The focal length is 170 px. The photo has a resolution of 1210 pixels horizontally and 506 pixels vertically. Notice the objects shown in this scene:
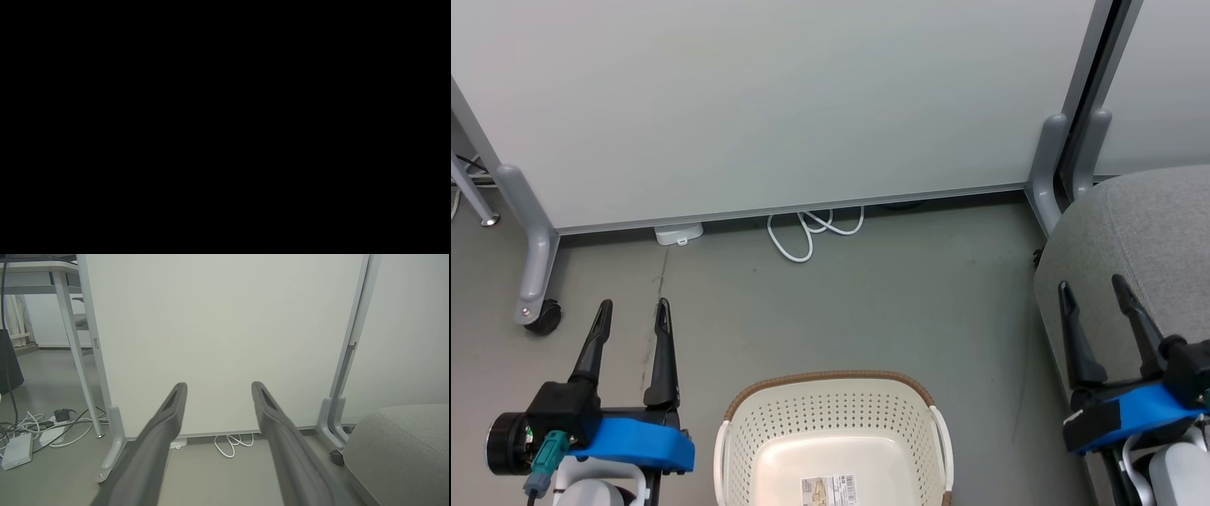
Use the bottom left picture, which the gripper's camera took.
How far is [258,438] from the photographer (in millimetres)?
887

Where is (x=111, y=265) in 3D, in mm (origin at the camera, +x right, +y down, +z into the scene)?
(-361, -351, 532)

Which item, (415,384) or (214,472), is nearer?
(214,472)

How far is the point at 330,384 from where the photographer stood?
0.80 meters

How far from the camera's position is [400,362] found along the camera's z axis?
2.609 feet

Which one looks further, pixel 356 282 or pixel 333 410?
pixel 333 410

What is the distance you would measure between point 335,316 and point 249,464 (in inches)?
27.96

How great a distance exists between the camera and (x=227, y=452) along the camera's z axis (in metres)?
0.80

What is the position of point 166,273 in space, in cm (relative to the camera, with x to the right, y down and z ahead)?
(-19.2, -33.4, 56.1)

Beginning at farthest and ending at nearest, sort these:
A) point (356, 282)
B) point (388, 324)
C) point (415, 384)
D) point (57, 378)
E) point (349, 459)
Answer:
point (57, 378)
point (415, 384)
point (388, 324)
point (356, 282)
point (349, 459)

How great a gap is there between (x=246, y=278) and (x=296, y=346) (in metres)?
0.33

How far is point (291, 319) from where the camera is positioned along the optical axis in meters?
0.67

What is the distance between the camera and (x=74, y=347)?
733 mm

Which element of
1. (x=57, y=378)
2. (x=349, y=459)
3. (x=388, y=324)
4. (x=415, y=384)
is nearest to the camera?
(x=349, y=459)

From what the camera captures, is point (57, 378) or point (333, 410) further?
point (57, 378)

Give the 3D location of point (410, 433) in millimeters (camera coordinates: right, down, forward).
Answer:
(483, 157, 423)

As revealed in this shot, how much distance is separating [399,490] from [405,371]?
68.3 cm

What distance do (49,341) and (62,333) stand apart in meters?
0.30

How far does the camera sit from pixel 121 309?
1.903 feet

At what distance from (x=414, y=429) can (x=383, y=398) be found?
1.798ft

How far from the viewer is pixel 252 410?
790mm

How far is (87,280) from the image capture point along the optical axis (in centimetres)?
53.8

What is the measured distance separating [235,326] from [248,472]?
58.8 centimetres
